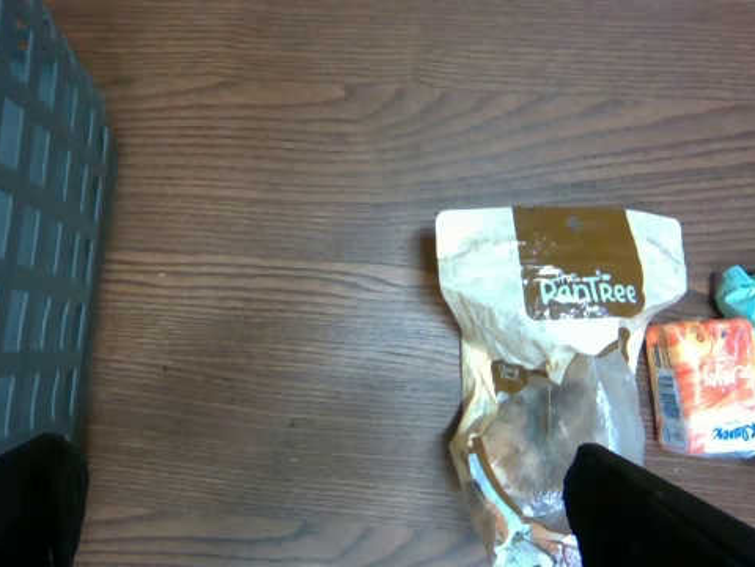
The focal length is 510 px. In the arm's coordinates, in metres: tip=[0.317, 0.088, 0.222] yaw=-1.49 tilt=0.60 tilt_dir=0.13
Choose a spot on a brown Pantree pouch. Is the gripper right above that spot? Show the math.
Brown Pantree pouch: pixel (559, 276)
Where the gripper would land: (331, 391)
Error right in the picture: about 0.124 m
Error up in the picture: about 0.065 m
Picture right, in the arm's axes = (cos(yaw), sin(yaw)) = (cos(-1.49), sin(-1.49)) = (0.081, -0.997)
Picture up, in the arm's axes = (-sin(yaw), cos(yaw)) = (0.997, 0.081)
Move = error right * picture right + error up * picture up = 0.124 * (0.081, -0.997) + 0.065 * (0.997, 0.081) = (0.075, -0.118) m
New position = tip + move = (0.317, 0.088) + (0.075, -0.118) = (0.392, -0.030) m
Length of the move = sqrt(0.075^2 + (-0.118)^2) = 0.140 m
Lined up (within 0.02 m)? 0.140 >= 0.02, so no
